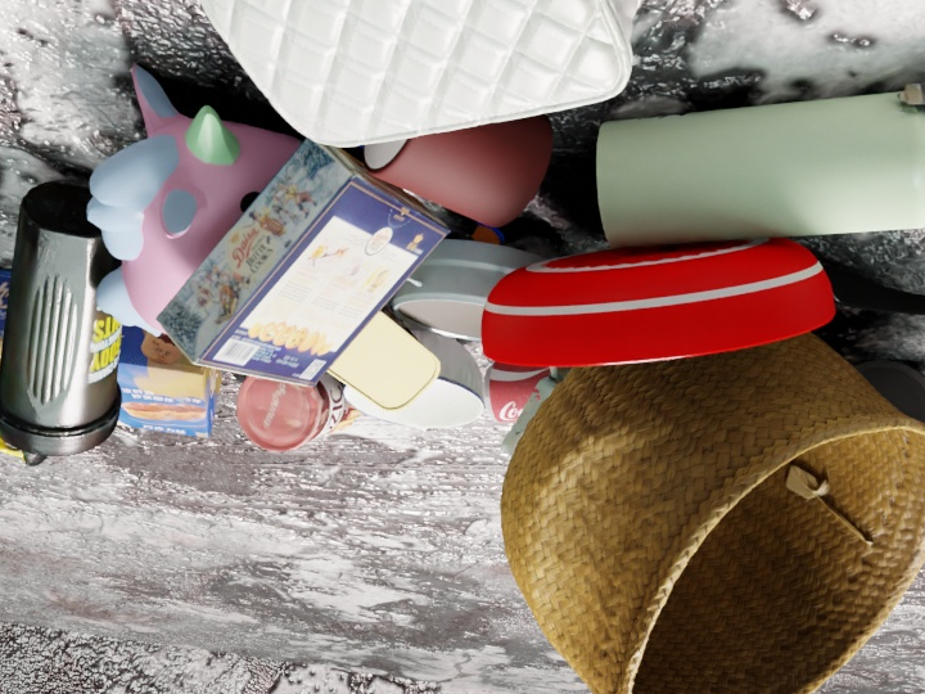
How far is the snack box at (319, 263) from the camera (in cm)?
72.5
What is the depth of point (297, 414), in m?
0.956
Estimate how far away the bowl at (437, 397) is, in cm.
98.0
